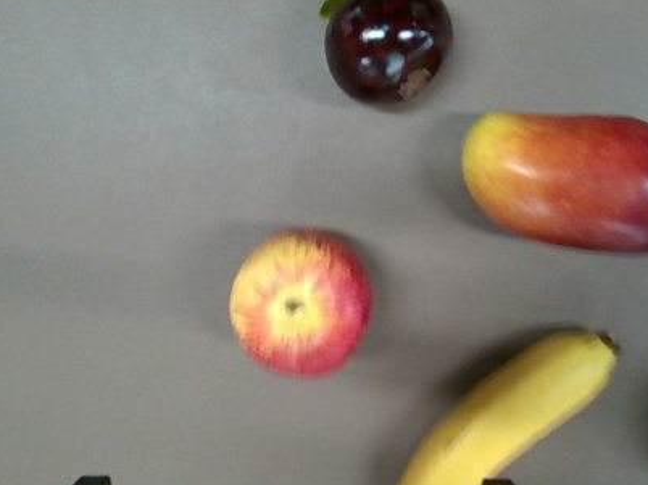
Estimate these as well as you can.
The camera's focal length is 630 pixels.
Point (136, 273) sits 0.369 meters from the camera.
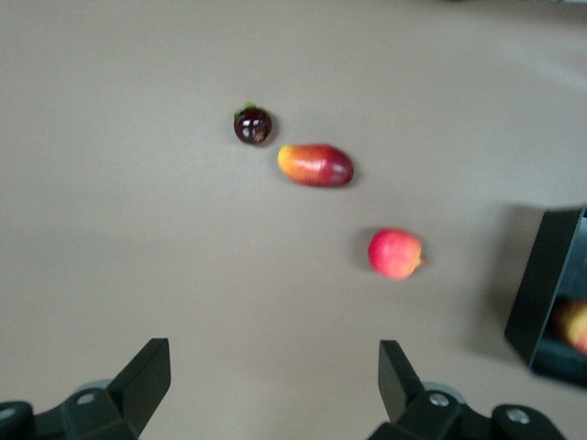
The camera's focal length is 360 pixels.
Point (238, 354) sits 0.639 meters from the camera.
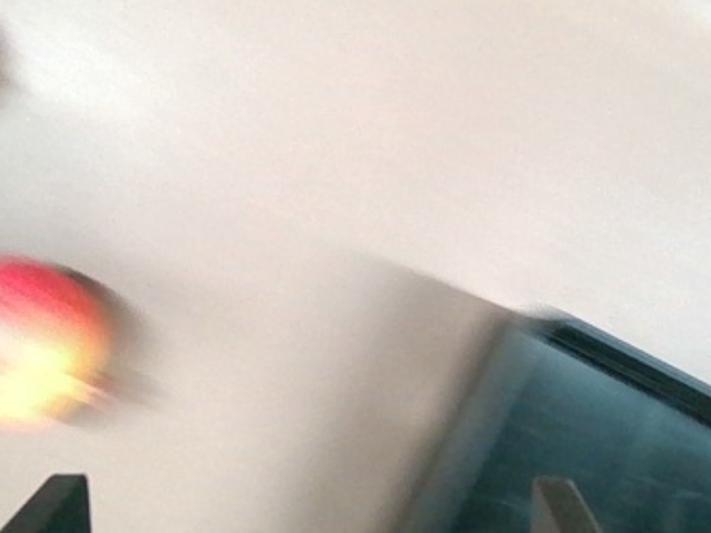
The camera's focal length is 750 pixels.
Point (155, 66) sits 0.384 meters from the camera.
